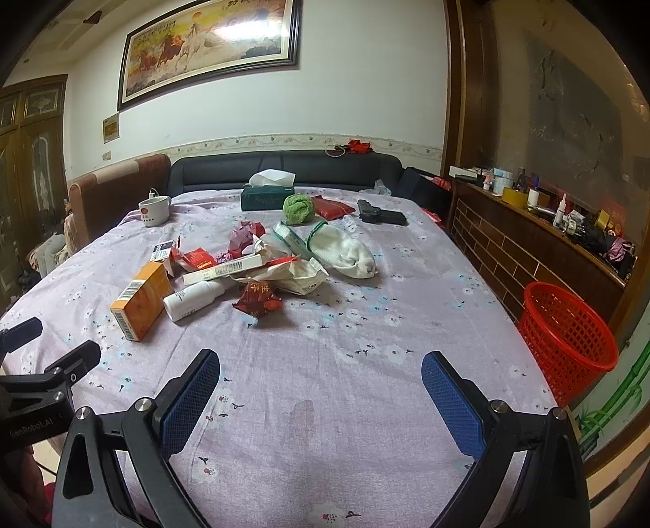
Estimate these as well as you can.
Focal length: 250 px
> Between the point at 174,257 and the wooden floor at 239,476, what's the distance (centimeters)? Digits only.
not visible
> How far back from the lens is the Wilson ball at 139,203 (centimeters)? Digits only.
Wilson ball not visible
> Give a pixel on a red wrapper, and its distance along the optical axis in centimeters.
256,300, 25.2 cm
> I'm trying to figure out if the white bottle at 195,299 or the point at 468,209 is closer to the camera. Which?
white bottle at 195,299
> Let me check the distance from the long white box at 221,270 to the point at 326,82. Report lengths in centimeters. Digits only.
185.6
